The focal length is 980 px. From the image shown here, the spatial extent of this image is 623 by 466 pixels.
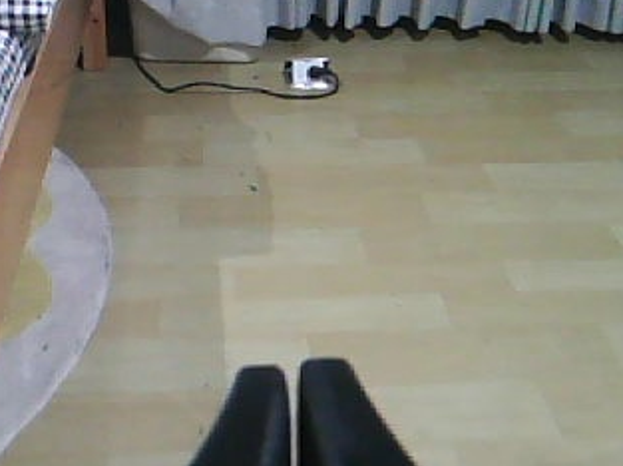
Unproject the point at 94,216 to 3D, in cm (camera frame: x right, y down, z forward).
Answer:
(-41.6, -3.2, 188.6)

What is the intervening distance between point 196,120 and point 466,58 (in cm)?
82.7

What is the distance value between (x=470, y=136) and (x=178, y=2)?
79.1cm

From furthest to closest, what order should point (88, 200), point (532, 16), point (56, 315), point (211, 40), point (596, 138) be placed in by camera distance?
point (532, 16), point (211, 40), point (596, 138), point (88, 200), point (56, 315)

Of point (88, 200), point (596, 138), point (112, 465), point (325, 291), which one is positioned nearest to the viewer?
point (112, 465)

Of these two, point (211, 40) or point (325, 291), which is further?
point (211, 40)

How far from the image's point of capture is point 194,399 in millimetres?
1490

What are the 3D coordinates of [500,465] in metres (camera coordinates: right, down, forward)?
(0.265, 0.325, 1.417)

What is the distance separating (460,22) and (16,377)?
1.742m

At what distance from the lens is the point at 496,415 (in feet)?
4.925

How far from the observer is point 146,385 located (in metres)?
1.510

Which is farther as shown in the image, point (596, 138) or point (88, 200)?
point (596, 138)

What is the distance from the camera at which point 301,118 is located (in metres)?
2.326

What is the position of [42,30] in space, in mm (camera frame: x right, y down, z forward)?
(-398, -300, 1444)

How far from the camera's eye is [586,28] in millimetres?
2881

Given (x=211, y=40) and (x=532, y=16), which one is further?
(x=532, y=16)

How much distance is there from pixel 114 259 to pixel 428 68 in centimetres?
117.4

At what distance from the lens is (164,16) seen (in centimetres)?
242.9

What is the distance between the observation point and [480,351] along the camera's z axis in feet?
5.330

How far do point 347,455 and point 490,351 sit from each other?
5.144 feet

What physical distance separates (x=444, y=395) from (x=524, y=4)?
1538 millimetres

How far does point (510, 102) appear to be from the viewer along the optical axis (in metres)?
2.452

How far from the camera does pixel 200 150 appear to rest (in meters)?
2.160
